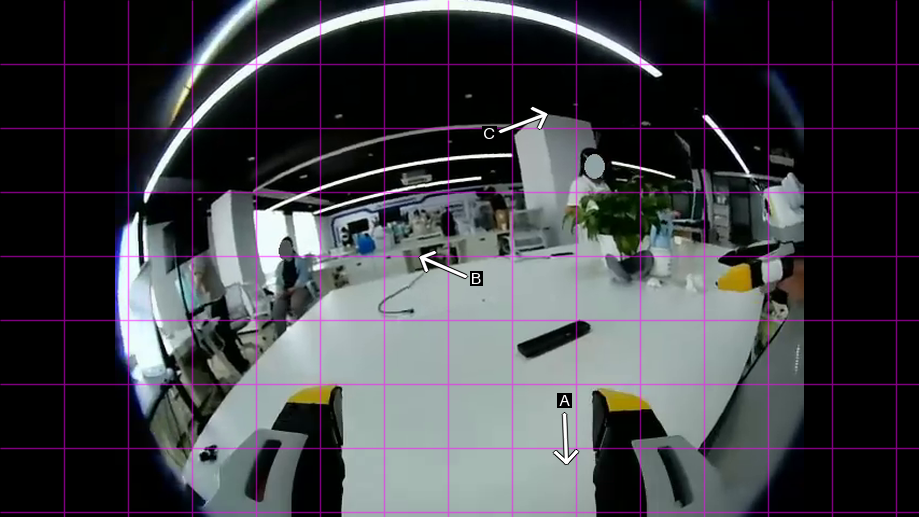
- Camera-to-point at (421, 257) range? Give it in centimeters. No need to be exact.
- about 493 centimetres
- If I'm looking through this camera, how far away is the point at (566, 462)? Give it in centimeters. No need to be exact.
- about 16 centimetres
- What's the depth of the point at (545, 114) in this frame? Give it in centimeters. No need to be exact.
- about 257 centimetres
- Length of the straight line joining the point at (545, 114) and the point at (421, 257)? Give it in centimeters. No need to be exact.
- about 375 centimetres
